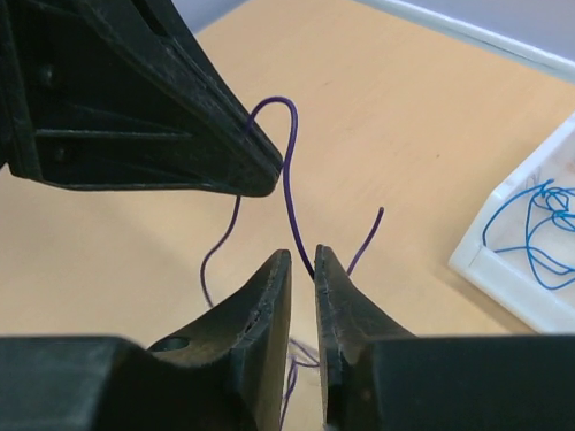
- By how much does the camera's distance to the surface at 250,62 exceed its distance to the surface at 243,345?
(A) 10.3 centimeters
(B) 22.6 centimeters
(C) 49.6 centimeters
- (C) 49.6 centimeters
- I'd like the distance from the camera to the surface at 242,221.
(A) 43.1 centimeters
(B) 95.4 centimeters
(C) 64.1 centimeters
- (A) 43.1 centimeters
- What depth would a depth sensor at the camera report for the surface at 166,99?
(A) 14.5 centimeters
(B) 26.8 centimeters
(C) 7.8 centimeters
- (A) 14.5 centimeters
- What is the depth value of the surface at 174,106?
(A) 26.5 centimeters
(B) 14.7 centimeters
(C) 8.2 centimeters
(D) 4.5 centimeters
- (B) 14.7 centimeters
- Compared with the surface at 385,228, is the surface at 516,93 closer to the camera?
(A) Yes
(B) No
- (B) No
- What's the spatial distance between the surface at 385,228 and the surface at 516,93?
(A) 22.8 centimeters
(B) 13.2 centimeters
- (A) 22.8 centimeters
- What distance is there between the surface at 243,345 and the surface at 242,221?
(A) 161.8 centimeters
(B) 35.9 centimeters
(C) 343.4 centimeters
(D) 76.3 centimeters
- (B) 35.9 centimeters
